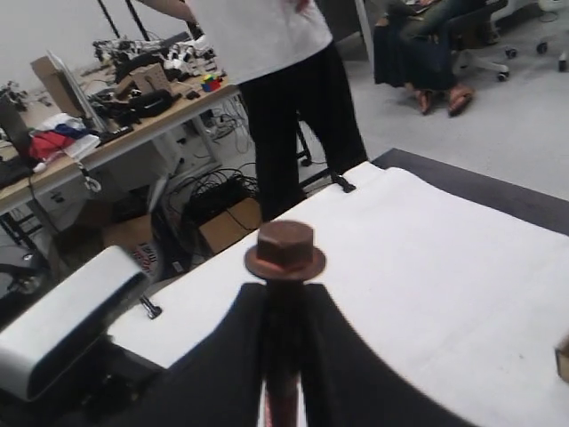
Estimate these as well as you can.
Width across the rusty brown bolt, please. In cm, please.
1.9
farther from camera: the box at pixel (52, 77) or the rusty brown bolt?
box
